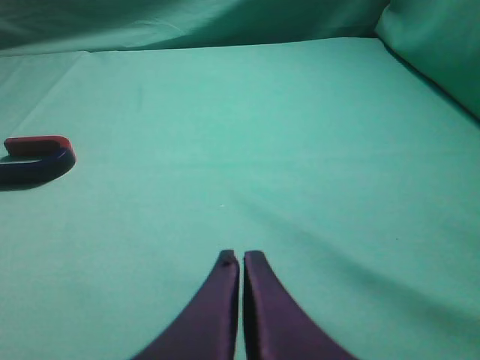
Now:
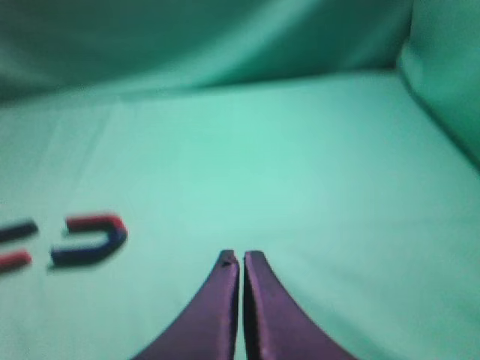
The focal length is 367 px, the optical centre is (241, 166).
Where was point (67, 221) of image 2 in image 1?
[6, 143]
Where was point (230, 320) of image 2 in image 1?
on the gripper
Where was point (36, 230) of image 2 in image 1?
out of view
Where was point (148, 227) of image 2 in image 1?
[98, 153]
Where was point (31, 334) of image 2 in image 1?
out of view
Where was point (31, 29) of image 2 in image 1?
out of view
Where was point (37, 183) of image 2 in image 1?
out of view
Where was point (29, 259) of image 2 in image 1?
out of view
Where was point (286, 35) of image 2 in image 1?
out of view
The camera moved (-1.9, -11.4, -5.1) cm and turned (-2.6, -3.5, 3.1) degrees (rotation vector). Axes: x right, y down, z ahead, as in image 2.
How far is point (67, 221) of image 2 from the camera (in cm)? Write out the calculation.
In image 1: (6, 143)
Lens distortion: small
Corrected for the turn = (6, 143) rotated by (2.6, 3.5, -3.1) degrees = (35, 139)
Parallax in y = 139 - 221 = -82 px
Pixels from centre = 139 - 166 = -27 px
Depth = (focal length × move down - pixels from centre × move ahead) / parallax = (367 × (-11.4) - (-27) × (-5.1)) / (-82) = (-4183.8 - 137.7) / (-82) = -4321.5 / (-82) = 52.7 cm
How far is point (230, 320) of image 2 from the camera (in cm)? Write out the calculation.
In image 1: it moves with the camera, so can't triangulate
Estimated depth ≈ 7.7 cm
